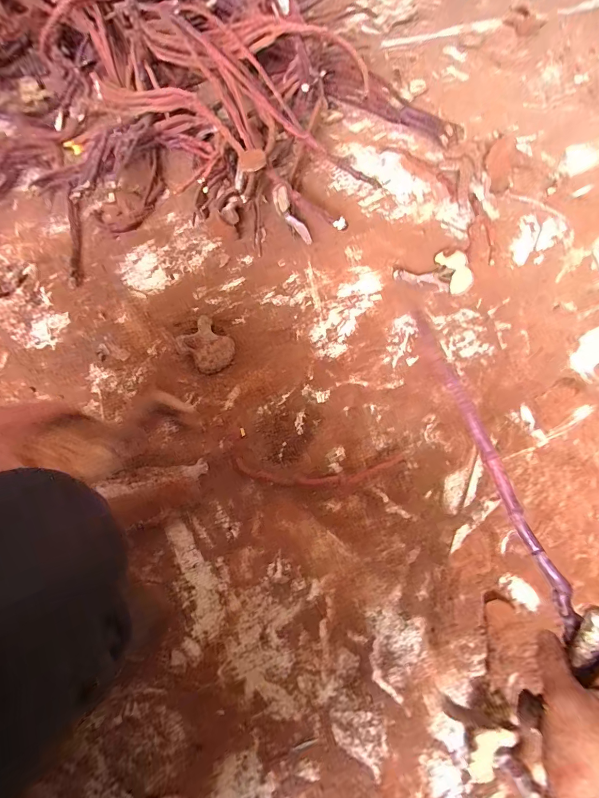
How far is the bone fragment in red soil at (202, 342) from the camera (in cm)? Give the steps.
Opposite edges: (183, 334), (220, 371)
True size: about 8.9 cm
Apparent size = sqrt((220 - 183)^2 + (371 - 334)^2) = 52 px
Focal length: about 360 px
Distance = focal length * true size / apparent size = 360 * 8.9 / 52 = 61.6 cm
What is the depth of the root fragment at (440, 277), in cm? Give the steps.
Opposite edges: (392, 277), (472, 272)
True size: about 14.4 cm
Apparent size = sqrt((472 - 392)^2 + (277 - 272)^2) = 80 px
Distance = focal length * true size / apparent size = 360 * 14.4 / 80 = 64.8 cm
